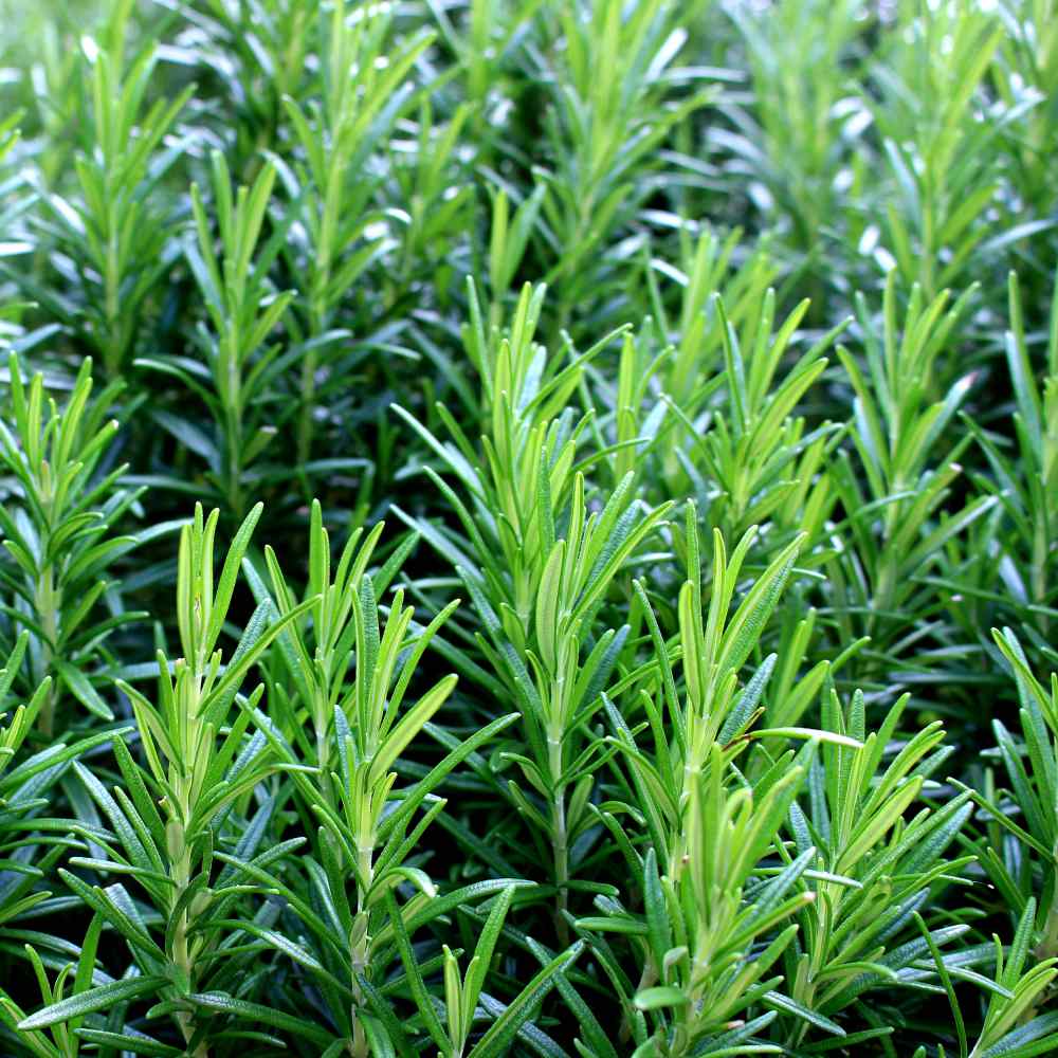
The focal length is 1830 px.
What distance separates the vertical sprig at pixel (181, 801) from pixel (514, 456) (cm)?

10.4

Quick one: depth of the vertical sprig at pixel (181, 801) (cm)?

36.0

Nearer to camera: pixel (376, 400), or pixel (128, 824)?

pixel (128, 824)

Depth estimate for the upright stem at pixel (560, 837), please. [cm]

38.7

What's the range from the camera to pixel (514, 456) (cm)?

40.1

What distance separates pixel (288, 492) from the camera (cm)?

49.4

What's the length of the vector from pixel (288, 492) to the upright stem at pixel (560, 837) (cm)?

14.9

